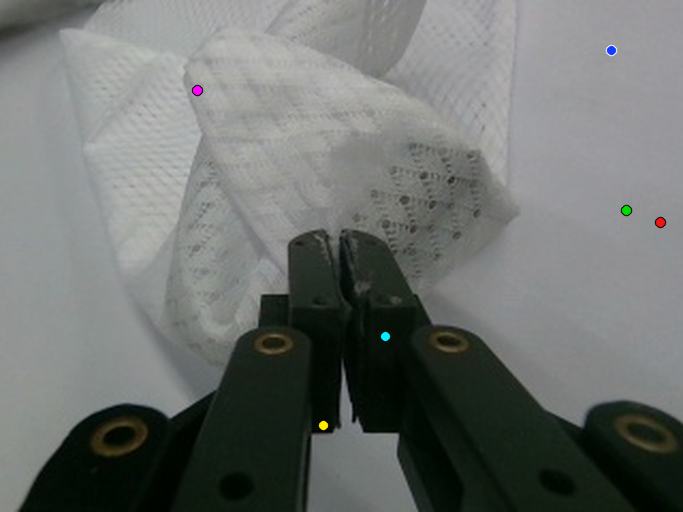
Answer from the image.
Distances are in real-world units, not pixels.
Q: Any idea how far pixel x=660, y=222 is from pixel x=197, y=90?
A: 165mm.
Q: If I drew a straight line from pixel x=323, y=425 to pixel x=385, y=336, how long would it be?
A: 19mm.
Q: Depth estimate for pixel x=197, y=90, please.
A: 137mm.
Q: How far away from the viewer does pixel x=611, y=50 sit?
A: 224mm.
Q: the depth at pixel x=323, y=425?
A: 80mm.
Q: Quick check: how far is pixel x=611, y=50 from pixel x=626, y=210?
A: 93mm.
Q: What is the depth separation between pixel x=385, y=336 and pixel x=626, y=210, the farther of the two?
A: 100mm.
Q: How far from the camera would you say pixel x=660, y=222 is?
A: 173mm.
